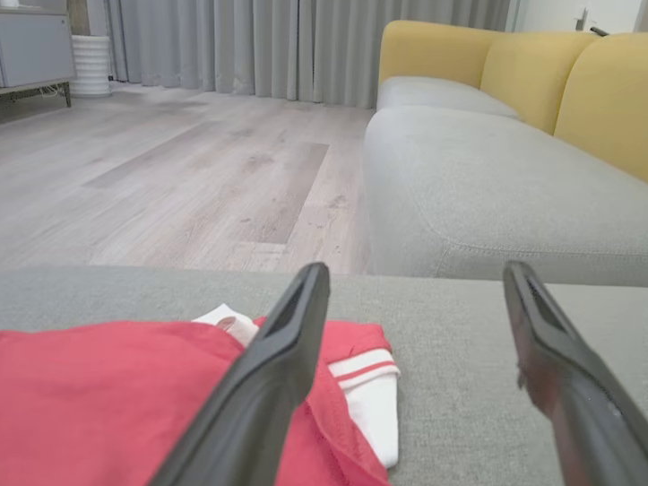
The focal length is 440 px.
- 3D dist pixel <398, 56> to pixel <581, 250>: 93 in.
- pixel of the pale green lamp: Not visible.
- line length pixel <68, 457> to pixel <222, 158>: 75 in.
